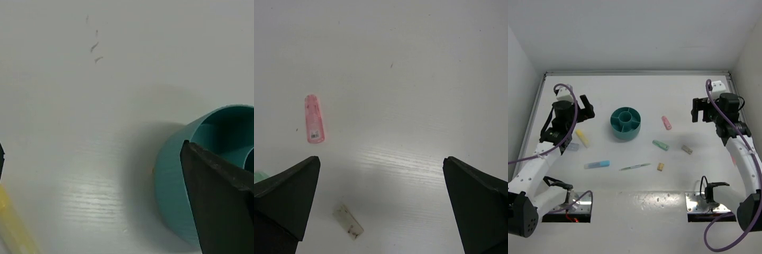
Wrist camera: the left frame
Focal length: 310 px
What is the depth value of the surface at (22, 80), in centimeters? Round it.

35 centimeters

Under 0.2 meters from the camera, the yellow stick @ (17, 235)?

No

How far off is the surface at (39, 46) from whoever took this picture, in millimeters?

367 millimeters

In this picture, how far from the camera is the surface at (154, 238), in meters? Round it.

0.35 meters

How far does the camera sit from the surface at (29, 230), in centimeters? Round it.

32 centimeters

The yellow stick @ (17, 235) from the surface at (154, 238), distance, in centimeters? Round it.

15 centimeters

